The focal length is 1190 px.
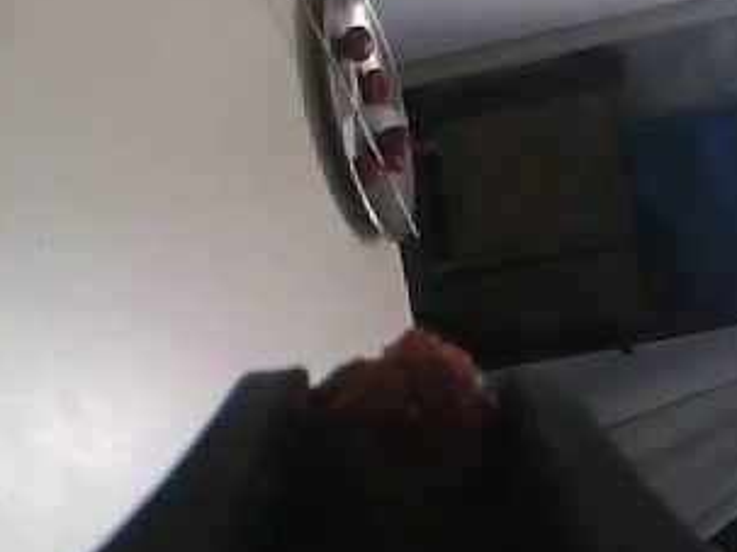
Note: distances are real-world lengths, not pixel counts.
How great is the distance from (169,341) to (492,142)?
3.11m

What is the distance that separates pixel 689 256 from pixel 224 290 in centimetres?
292.3

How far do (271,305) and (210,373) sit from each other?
0.318 ft

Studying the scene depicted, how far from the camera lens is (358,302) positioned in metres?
0.81

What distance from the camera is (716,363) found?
2.44 m

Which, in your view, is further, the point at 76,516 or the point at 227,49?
the point at 227,49

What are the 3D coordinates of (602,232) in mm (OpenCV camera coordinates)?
(672, -126, 3433)

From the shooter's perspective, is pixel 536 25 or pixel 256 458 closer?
pixel 256 458

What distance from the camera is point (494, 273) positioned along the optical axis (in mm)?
3536

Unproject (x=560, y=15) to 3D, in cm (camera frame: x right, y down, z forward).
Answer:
(21.5, -29.0, 130.9)

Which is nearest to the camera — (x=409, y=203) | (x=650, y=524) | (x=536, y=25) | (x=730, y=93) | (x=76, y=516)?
(x=650, y=524)

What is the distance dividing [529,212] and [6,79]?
314.5cm

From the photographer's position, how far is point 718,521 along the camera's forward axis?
2.33 m

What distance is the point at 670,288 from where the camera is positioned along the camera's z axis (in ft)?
11.01

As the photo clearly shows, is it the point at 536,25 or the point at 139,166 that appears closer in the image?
the point at 139,166

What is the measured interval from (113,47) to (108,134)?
4.4 cm

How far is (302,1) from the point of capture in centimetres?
78.4

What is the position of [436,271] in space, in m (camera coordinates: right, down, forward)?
(0.204, -0.015, 3.600)

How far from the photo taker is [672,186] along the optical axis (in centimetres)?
338.2

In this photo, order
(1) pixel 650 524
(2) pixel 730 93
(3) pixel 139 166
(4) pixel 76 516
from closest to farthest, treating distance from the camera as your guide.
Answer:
(1) pixel 650 524
(4) pixel 76 516
(3) pixel 139 166
(2) pixel 730 93

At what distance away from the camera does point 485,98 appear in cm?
232.9

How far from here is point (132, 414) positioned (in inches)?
18.92
